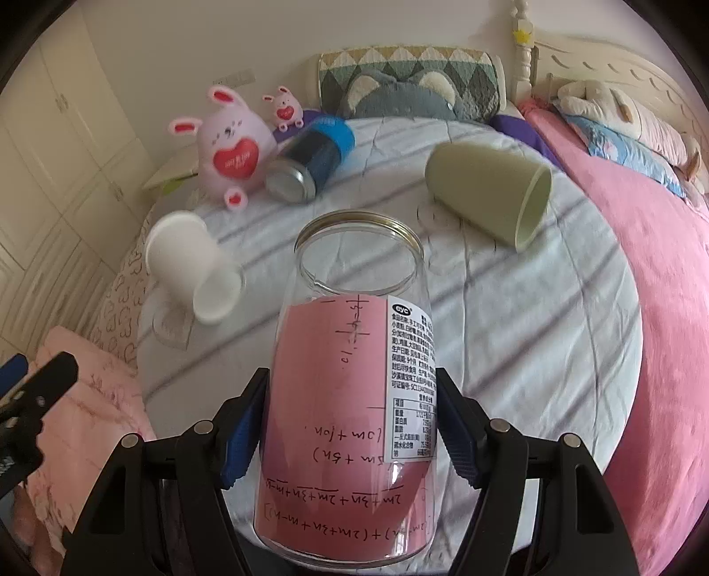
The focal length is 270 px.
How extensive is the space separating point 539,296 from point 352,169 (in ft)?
0.81

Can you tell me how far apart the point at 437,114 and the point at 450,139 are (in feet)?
1.75

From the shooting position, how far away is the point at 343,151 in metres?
0.28

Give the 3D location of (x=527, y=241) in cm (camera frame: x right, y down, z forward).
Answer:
(15.8, -5.5, 20.0)

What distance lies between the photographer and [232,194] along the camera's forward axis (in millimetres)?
288

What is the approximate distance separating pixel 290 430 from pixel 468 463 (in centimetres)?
5.4

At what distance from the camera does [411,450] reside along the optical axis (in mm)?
70

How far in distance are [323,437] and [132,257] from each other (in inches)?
60.23

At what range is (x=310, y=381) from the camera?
0.261ft

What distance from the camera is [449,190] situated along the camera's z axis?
0.688 ft

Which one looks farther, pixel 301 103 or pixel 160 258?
pixel 301 103

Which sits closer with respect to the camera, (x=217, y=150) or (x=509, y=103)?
(x=217, y=150)

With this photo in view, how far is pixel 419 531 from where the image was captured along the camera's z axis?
0.199 ft

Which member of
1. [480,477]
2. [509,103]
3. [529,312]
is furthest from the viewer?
[509,103]

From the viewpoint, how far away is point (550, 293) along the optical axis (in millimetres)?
173

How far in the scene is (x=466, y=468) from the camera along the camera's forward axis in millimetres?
66

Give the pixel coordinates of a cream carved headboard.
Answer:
[621,84]

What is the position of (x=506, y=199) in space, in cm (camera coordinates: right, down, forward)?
(11.5, -7.6, 16.4)
